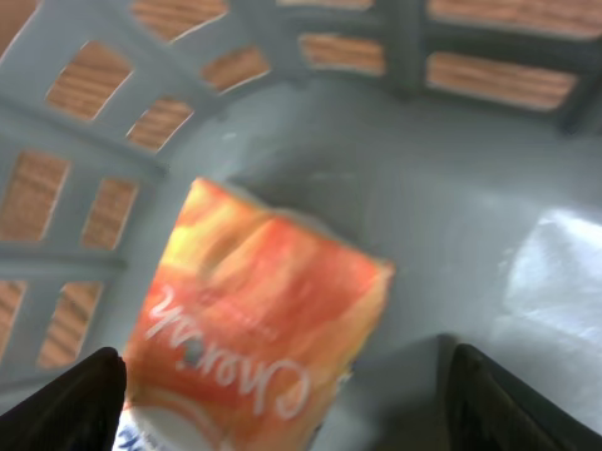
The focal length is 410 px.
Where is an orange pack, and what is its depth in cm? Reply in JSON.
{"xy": [264, 306], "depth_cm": 8.9}
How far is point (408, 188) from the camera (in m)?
0.106
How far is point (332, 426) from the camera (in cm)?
10.8
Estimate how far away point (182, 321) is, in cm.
9.4
